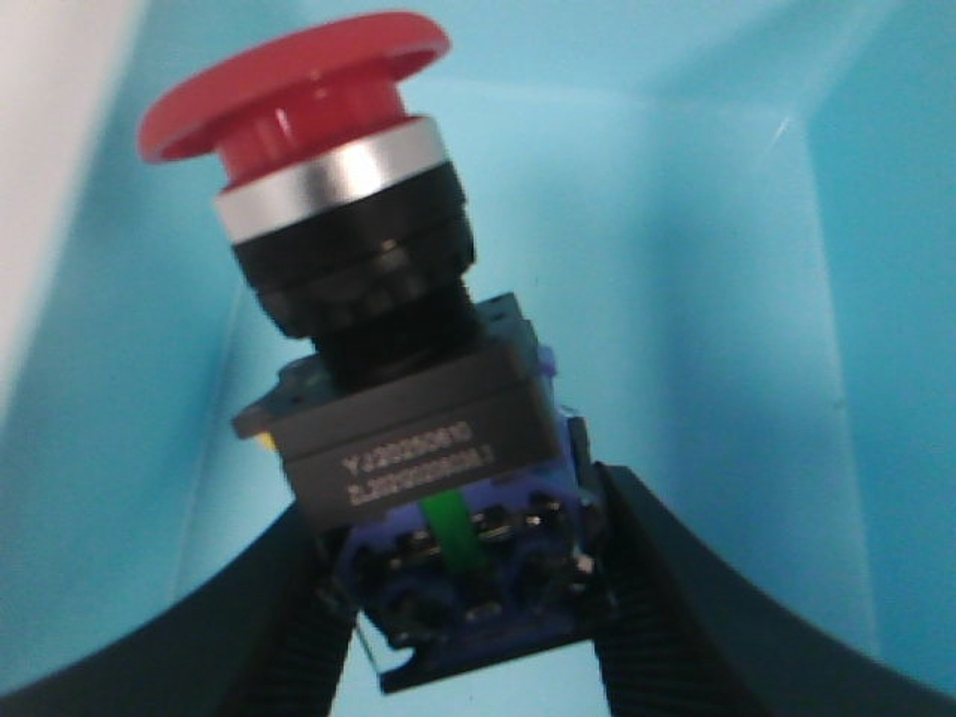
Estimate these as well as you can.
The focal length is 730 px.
(1) The red cap at (309, 90): how long?
Solution: roughly 3.7 centimetres
